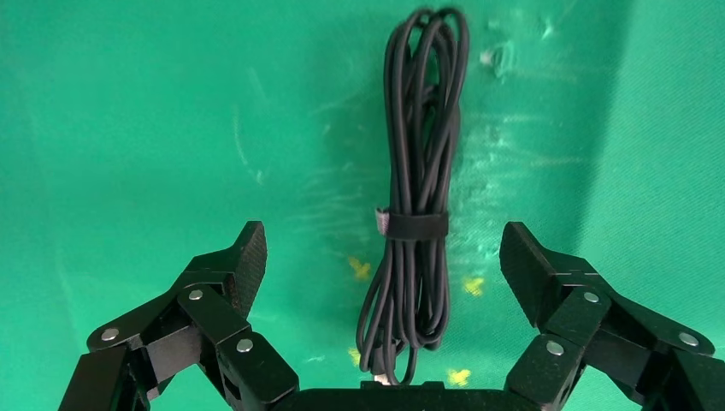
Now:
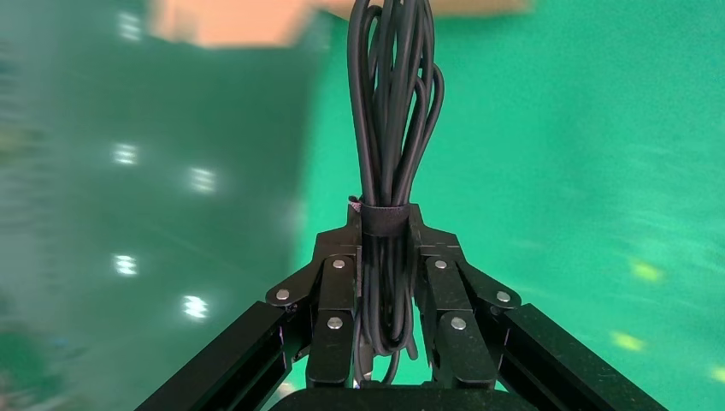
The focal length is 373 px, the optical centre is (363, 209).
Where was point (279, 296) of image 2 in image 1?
on the gripper
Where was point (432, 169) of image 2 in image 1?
[57, 148]
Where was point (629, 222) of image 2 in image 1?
[311, 196]
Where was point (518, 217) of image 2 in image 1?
[184, 207]
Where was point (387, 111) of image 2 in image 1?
moved
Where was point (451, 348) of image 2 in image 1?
on the gripper
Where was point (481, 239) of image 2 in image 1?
[150, 243]
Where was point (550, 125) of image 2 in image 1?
[185, 62]
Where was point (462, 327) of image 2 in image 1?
on the gripper
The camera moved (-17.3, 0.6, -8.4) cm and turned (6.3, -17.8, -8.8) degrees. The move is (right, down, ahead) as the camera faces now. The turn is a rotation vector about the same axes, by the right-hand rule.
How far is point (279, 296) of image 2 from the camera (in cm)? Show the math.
Same point in image 1: it moves with the camera, so can't triangulate
Depth ≈ 10.8 cm
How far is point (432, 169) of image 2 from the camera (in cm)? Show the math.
Same point in image 1: (57, 148)
Lens distortion: small
Corrected for the turn = (57, 148) rotated by (-6.3, 17.8, 8.8) degrees = (225, 166)
Parallax in x = 225 - 432 = -207 px
Pixels from centre = 225 - 363 = -138 px
Depth = (focal length × move right - pixels from centre × move ahead) / parallax = (373 × (-17.3) - (-138) × (-8.4)) / (-207) = (-6452.9 - 1159.2) / (-207) = -7612.1 / (-207) = 36.8 cm
